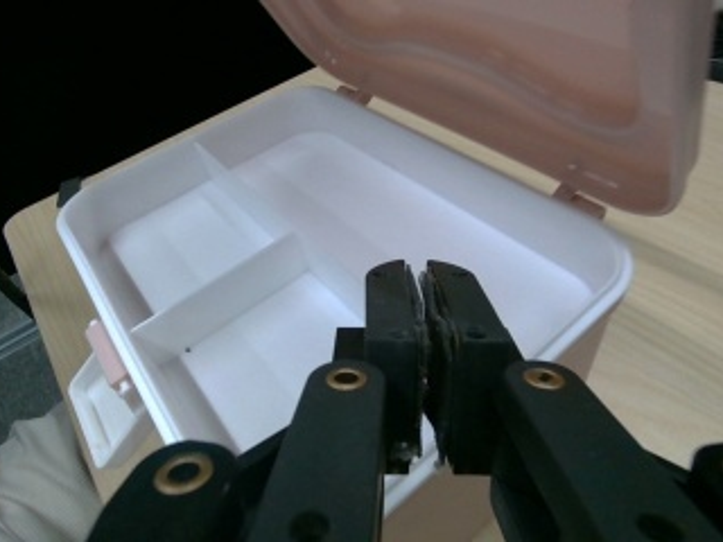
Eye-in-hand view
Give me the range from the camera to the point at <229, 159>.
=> approximately 278 millimeters
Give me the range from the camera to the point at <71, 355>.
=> approximately 342 millimeters
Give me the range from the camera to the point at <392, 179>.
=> approximately 255 millimeters
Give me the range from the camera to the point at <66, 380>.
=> approximately 327 millimeters
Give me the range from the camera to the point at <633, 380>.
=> approximately 267 millimeters
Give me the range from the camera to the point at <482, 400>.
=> approximately 74 millimeters
